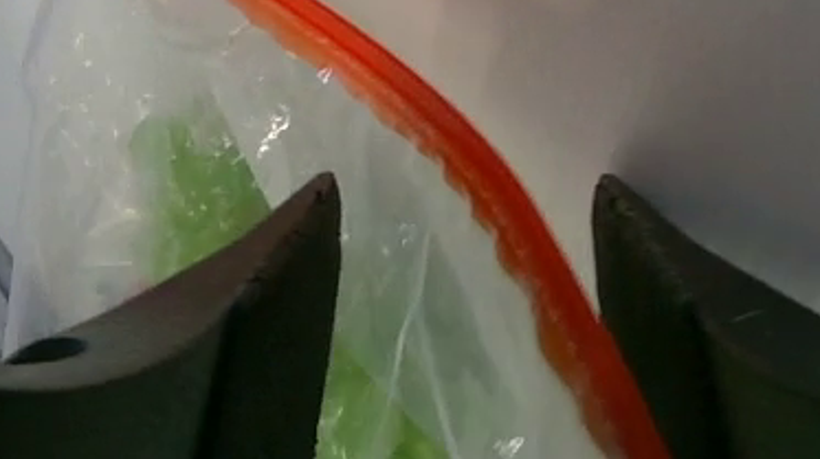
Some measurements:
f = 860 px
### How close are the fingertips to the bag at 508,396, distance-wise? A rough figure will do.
3 cm

